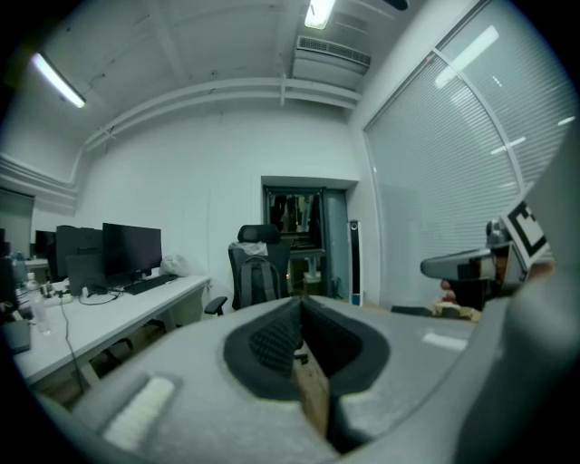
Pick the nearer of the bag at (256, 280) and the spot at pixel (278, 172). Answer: the bag at (256, 280)
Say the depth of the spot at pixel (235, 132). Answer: approximately 1.33 m
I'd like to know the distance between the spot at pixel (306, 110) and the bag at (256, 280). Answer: approximately 2.12 m
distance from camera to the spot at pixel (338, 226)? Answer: approximately 1.83 m
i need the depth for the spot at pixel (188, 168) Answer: approximately 1.24 m
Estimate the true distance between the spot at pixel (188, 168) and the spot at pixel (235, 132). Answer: approximately 0.67 m
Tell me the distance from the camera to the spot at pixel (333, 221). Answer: approximately 1.82 m
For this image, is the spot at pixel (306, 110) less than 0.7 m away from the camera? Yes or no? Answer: no
